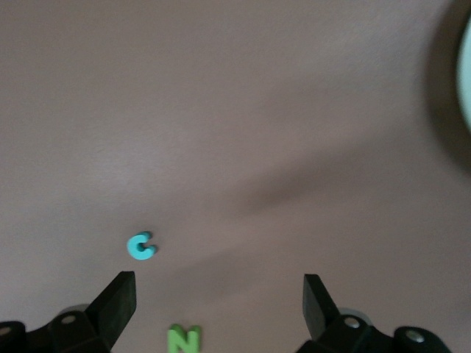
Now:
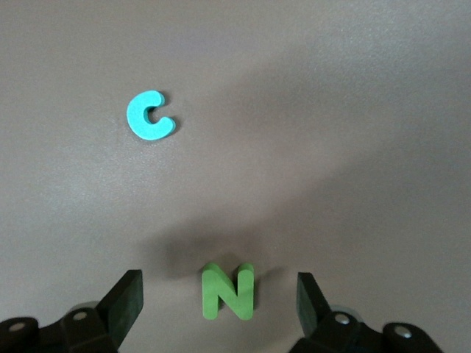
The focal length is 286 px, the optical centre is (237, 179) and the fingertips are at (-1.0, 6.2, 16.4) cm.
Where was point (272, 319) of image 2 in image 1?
out of view
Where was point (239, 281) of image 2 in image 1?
[189, 337]
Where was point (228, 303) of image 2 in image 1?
[182, 349]
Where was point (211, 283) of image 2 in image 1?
[172, 337]
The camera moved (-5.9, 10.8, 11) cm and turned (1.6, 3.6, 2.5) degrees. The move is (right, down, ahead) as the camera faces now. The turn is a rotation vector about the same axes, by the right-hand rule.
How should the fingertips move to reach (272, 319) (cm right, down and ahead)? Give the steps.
Match in image 1: out of view, so can't triangulate
Estimated depth ≈ 17.3 cm
Right of the camera = (x - centre x) × depth / focal length = (272 - 237) × 17.3 / 286 = 2.1 cm
Down from the camera = (y - centre y) × depth / focal length = (319 - 179) × 17.3 / 286 = 8.5 cm
Offset = (right, down, depth) - fingertips = (2.1, 8.5, 17.3) - (-1.0, 6.2, 16.4) = (3.1, 2.3, 0.9) cm
Would the fingertips close on that exact spot? no
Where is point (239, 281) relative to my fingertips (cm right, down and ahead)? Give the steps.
Match in image 1: (189, 337)
Lens distortion: small
Without the rotation = (189, 337) rotated by (-1.6, -3.6, -2.5) degrees = (177, 352)
Disparity in y = 352 - 281 = 71 px
Pixels from centre = 352 - 179 = 173 px
Depth = (focal length × move down - pixels from centre × move ahead) / disparity = (286 × 10.8 - 173 × 11) / 71 = (3088.8 - 1903) / 71 = 1185.8 / 71 = 16.7 cm
Right of the camera = (x - centre x) × depth / focal length = (239 - 237) × 16.7 / 286 = 0.1 cm
Down from the camera = (y - centre y) × depth / focal length = (281 - 179) × 16.7 / 286 = 6.0 cm
Offset = (right, down, depth) - fingertips = (0.1, 6.0, 16.7) - (-1.0, 6.2, 16.4) = (1.1, -0.2, 0.3) cm
Would the fingertips close on that exact spot? yes
